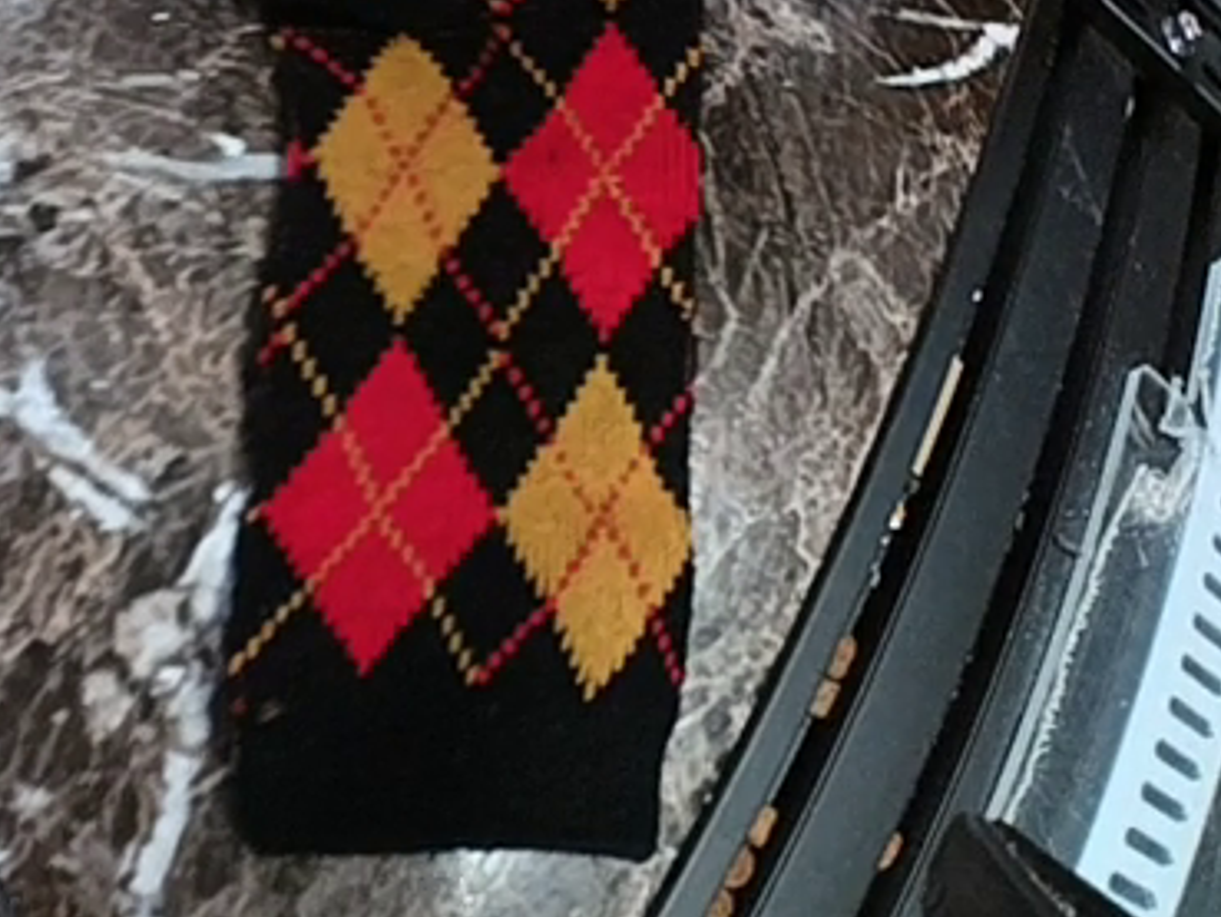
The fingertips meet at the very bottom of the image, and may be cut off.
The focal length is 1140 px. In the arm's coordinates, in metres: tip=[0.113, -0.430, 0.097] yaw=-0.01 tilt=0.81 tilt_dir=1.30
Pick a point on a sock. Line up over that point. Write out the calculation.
Sock: pixel (474, 273)
Spot straight below the gripper: (325, 824)
Error right in the picture ≈ 0.024 m
Error up in the picture ≈ 0.093 m
Picture right, in the arm's axes = (cos(yaw), sin(yaw)) = (cos(-0.01), sin(-0.01)) = (1.000, -0.010)
Picture up, in the arm's axes = (-sin(yaw), cos(yaw)) = (0.010, 1.000)
Move = error right · picture right + error up · picture up = 0.024 · (1.000, -0.010) + 0.093 · (0.010, 1.000) = (0.025, 0.093) m
Target = tip + move = (0.113, -0.430) + (0.025, 0.093) = (0.138, -0.337) m
Length of the move = √(0.025² + 0.093²) = 0.096 m
Lined up before the move (within 0.02 m)? 0.096 ≥ 0.02, so no
